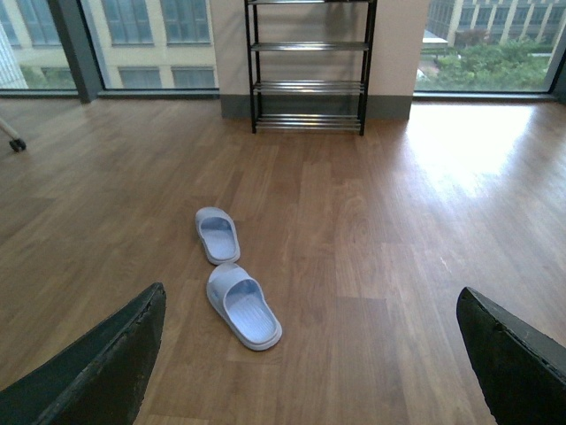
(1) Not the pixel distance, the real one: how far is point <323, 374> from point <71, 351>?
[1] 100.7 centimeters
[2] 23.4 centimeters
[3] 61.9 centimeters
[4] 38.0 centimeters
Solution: [3]
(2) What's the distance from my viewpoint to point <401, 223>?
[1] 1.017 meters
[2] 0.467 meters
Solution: [1]
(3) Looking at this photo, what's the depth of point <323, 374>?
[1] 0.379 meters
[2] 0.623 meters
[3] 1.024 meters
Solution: [2]
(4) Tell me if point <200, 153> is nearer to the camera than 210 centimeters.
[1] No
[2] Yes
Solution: [2]
